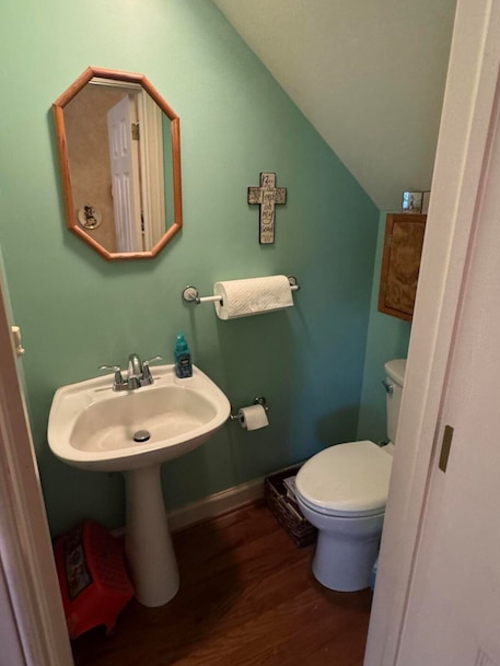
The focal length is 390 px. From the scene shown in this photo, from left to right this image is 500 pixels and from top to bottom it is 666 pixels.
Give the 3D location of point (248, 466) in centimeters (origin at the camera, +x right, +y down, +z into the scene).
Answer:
(-1, 64, 192)

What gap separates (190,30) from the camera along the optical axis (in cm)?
122

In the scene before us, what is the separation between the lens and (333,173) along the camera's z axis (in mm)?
1615

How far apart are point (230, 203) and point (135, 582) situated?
147 centimetres

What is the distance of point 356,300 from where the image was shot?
189cm

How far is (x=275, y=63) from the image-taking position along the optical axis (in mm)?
1325

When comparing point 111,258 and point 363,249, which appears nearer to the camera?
point 111,258

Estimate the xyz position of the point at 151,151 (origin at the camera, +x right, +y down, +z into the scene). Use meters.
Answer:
(-0.34, -0.62, 1.28)

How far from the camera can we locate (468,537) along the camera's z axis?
0.65 metres

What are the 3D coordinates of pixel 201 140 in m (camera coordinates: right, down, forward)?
(-0.17, -0.69, 1.34)

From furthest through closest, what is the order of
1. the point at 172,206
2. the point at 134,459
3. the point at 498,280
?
the point at 172,206, the point at 134,459, the point at 498,280

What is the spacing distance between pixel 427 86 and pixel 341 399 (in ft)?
4.77

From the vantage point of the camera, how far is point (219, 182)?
1.42 meters

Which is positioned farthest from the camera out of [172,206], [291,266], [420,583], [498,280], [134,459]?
[291,266]

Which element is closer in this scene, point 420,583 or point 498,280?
point 498,280

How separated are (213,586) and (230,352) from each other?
91 centimetres

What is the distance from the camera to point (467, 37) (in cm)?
54

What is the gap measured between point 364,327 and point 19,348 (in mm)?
1524

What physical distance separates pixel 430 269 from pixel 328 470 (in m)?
1.07

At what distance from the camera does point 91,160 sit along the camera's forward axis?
1.21 meters

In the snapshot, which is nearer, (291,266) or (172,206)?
(172,206)

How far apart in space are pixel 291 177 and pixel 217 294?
22.2 inches

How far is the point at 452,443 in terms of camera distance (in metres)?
0.66
